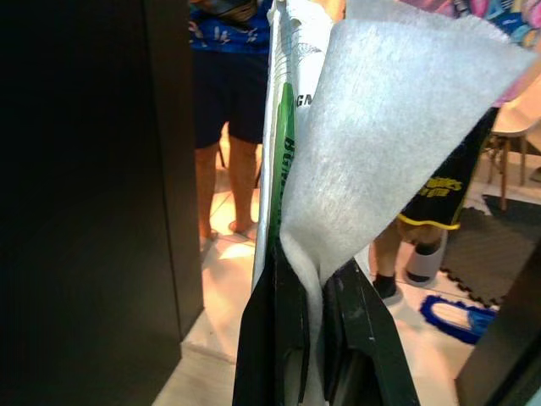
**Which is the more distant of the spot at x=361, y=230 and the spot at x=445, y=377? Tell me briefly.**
the spot at x=445, y=377

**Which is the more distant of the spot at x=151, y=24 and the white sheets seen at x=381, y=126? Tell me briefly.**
the spot at x=151, y=24

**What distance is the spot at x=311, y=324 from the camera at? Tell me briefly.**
7.4 centimetres, roughly.

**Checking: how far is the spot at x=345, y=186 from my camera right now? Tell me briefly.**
That's 6.4 centimetres.

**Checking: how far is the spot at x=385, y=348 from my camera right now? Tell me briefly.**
6.6 centimetres from the camera.

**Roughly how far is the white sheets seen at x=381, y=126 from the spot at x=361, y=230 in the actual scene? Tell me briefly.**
2.0 centimetres or so.

